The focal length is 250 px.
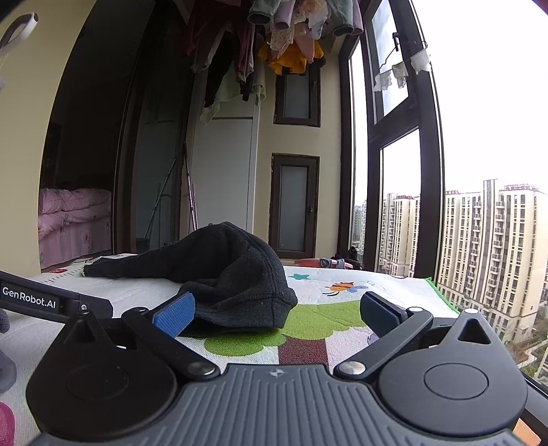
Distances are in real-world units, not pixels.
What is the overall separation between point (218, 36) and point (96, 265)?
170.9cm

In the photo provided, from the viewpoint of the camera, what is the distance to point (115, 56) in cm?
155.4

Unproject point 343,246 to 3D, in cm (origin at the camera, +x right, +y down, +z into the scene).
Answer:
(61.1, 11.7, 227.8)

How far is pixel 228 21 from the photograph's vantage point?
1.278 meters

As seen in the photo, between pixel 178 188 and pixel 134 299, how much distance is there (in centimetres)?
214.7

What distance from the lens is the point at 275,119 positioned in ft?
7.459

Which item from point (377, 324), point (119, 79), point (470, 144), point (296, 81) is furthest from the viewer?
point (296, 81)

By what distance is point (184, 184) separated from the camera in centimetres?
225.9

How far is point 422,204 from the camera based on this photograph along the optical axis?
92.4 cm

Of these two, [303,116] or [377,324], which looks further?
[303,116]

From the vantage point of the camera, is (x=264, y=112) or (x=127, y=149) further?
(x=264, y=112)

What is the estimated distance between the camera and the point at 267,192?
2.335 metres

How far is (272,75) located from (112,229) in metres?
2.050

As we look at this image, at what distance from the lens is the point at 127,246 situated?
142.9 centimetres

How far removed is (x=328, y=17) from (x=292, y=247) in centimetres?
192.1

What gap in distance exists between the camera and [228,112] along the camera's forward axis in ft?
7.275

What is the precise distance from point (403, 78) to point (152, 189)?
2097 mm

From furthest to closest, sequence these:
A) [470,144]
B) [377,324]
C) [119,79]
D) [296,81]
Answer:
[296,81]
[119,79]
[470,144]
[377,324]

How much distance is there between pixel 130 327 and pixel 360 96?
2.486 m

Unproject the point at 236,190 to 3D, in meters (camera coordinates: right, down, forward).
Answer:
(-0.363, -0.391, 2.286)

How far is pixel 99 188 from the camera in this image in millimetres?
1881

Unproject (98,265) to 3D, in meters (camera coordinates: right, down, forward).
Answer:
(-0.321, 0.056, 0.375)

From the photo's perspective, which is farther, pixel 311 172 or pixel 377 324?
pixel 311 172
